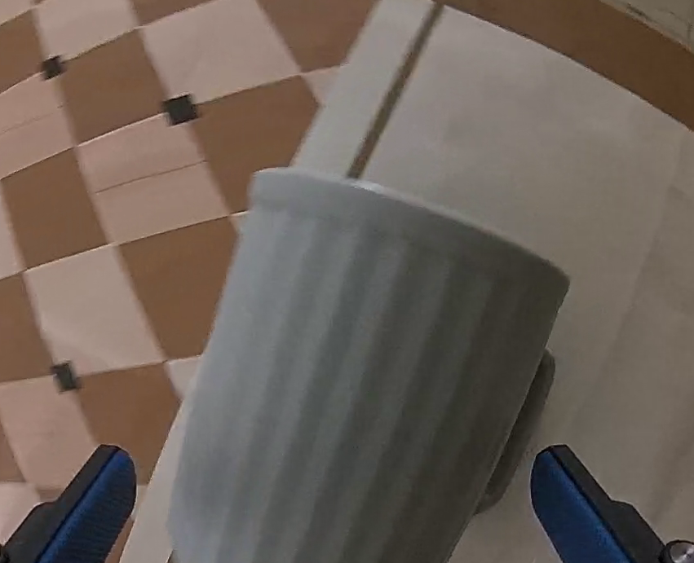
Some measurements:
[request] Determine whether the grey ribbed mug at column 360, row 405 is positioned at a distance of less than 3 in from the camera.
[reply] nope
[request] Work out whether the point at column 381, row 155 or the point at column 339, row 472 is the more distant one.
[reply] point at column 381, row 155
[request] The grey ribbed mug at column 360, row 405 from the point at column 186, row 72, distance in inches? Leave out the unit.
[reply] 6.5
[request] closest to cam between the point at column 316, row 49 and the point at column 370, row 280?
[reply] point at column 370, row 280
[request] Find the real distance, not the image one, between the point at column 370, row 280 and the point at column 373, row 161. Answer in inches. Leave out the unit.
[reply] 3.7
